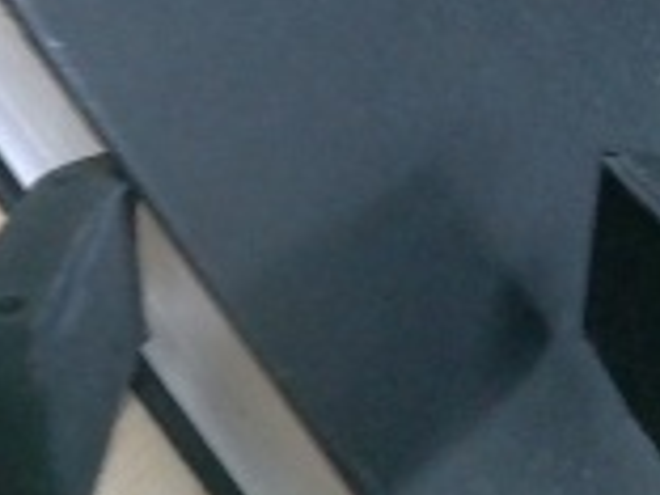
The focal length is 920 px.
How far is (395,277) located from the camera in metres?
0.096

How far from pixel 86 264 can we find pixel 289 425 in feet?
0.094

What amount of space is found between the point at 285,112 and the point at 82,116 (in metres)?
0.021

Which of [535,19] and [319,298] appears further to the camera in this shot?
[535,19]

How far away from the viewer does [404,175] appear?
0.330 ft

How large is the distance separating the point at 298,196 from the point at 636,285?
0.034m

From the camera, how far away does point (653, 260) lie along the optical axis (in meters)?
0.086

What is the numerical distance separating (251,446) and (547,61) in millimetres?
64

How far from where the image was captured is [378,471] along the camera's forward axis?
0.295 ft

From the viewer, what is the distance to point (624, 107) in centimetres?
13.1

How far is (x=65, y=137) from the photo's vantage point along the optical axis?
0.093 m

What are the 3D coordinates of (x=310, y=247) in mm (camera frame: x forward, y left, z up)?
(93, 2, 0)

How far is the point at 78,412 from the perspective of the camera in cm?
7.4

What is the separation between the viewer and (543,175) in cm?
11.4

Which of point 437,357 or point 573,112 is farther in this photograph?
point 573,112

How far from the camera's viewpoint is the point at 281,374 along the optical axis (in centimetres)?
9.1

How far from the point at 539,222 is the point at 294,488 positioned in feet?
0.142

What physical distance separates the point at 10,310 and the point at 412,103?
0.053 m

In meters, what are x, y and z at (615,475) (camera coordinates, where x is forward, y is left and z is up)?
(0.102, -0.030, -0.024)

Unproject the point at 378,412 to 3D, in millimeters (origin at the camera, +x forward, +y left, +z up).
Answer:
(91, -5, -16)
